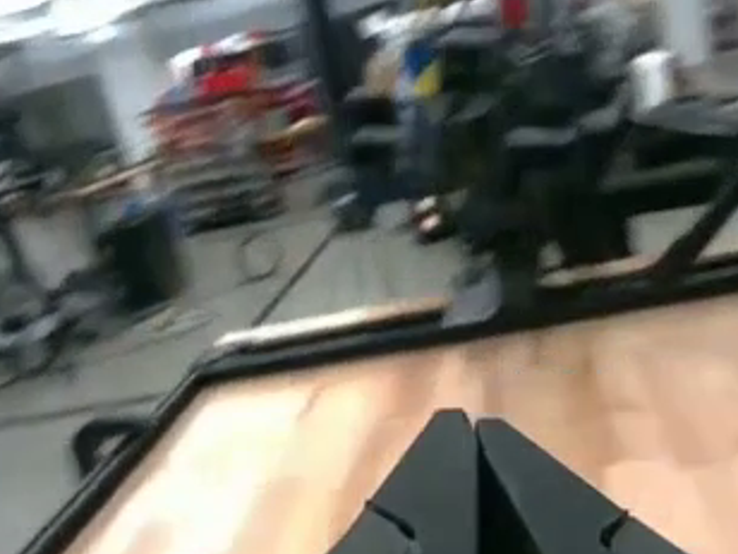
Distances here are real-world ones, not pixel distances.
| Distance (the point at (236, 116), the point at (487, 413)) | 4.724 metres |
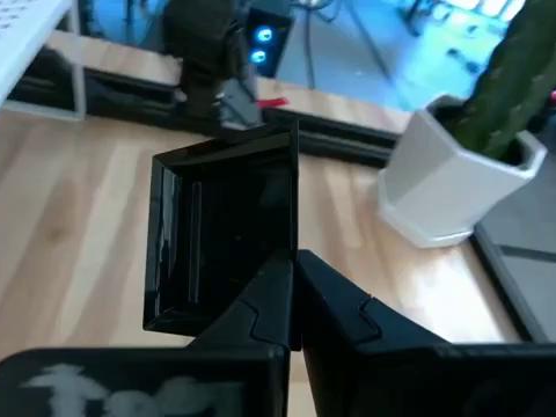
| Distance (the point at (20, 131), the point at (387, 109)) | 0.560 metres |
